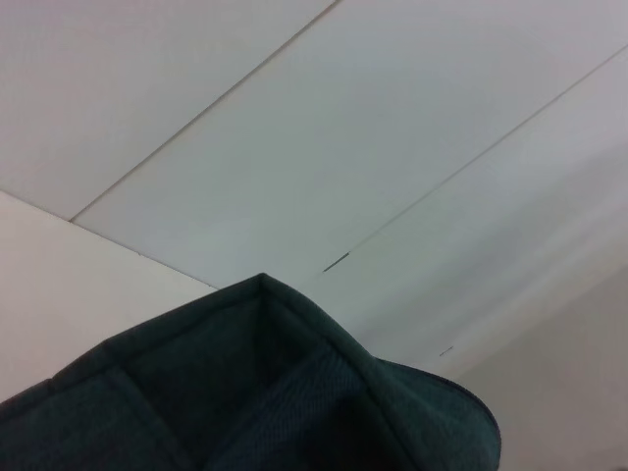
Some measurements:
### Estimate depth: the point at x=239, y=52. Give it in mm. A rough figure will do.
About 484 mm from the camera.

### Does the point at x=277, y=156 or the point at x=138, y=131 sit farther from the camera?
That would be the point at x=277, y=156.

### For this image, determine the depth of the point at x=549, y=207. Give it in mm. A rough figure will do.
About 1065 mm from the camera.

### Is the point at x=574, y=136 more in the foreground than the point at x=228, y=117?
No

### how far the point at x=239, y=52 from the point at x=574, y=136
Give it in mm. A rough figure will do.
It's about 606 mm.

